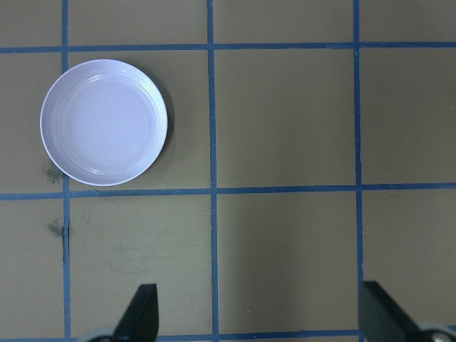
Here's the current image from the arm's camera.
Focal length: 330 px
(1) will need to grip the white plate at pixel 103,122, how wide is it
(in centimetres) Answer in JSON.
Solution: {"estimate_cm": 19.7}
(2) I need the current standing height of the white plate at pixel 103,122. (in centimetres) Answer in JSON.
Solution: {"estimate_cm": 2.3}
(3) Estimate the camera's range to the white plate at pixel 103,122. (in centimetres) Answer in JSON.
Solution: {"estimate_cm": 53.6}
